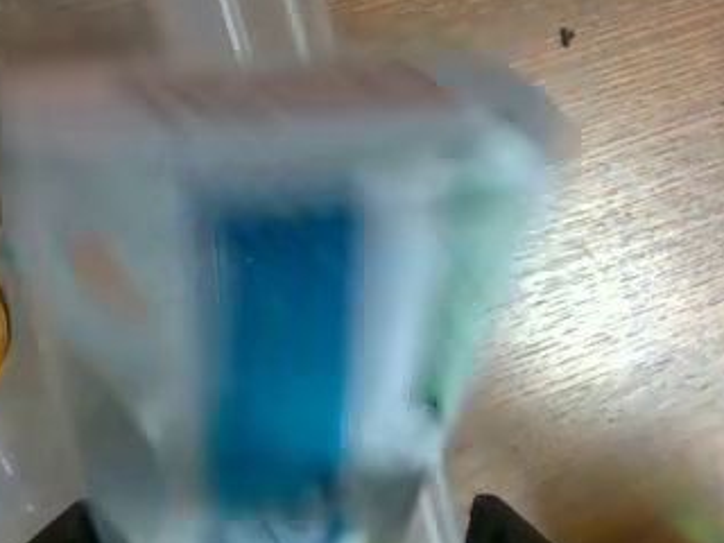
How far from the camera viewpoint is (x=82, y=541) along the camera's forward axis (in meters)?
0.080

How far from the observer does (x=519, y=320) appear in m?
0.251

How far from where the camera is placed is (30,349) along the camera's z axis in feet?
0.643

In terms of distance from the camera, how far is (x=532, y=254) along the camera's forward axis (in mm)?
246

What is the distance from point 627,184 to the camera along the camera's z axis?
0.251 meters

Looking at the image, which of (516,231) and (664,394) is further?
(664,394)

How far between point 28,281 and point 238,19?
0.090 meters

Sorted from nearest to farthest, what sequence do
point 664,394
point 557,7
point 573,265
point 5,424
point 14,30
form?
point 14,30 → point 5,424 → point 557,7 → point 573,265 → point 664,394

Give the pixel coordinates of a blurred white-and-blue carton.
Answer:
(270,299)

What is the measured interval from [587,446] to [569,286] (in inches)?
2.54

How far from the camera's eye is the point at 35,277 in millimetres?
191

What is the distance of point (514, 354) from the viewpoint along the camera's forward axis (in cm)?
25.4

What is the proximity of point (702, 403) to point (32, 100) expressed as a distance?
25.7cm

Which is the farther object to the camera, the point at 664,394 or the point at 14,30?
the point at 664,394

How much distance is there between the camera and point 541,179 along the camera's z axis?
0.785ft

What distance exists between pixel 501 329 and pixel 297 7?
0.122 meters

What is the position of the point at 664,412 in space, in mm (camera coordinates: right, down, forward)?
(112, 53, 285)

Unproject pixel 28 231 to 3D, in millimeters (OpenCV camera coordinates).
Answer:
(-89, -11, 188)
